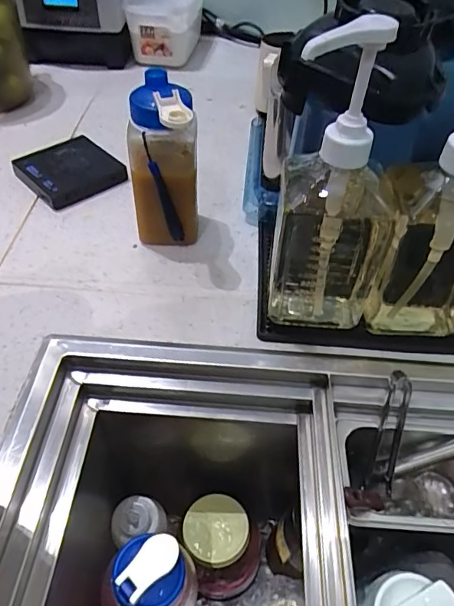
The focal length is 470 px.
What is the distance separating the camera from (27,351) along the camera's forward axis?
485mm

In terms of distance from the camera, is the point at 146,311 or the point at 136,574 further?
the point at 146,311

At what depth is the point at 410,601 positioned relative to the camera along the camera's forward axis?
406mm

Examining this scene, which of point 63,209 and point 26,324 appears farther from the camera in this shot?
point 63,209

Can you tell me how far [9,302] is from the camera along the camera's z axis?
0.528 m

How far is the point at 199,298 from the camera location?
54.3 centimetres

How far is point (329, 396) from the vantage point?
19.10 inches

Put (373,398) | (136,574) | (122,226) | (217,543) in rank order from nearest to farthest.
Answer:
1. (136,574)
2. (373,398)
3. (217,543)
4. (122,226)

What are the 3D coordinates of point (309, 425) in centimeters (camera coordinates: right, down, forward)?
(8.6, 12.7, 48.8)

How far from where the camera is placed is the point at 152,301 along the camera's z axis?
1.763ft

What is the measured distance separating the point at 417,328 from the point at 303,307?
4.98 inches

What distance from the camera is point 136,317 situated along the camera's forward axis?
1.709 ft

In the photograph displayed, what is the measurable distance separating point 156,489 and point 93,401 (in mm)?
173

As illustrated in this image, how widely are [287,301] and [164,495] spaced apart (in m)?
0.305

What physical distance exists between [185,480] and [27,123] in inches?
24.55

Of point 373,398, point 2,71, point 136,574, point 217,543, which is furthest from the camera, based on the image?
point 2,71

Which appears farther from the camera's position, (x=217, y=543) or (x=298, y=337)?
(x=217, y=543)

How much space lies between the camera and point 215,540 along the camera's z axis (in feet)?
1.829

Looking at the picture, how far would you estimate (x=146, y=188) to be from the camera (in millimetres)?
532

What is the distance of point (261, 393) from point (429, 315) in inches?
7.72

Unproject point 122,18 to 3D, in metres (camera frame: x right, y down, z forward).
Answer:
(-0.193, -0.523, 0.865)

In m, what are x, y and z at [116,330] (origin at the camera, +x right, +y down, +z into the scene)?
(-0.120, 0.029, 0.507)

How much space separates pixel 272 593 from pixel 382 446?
220 mm
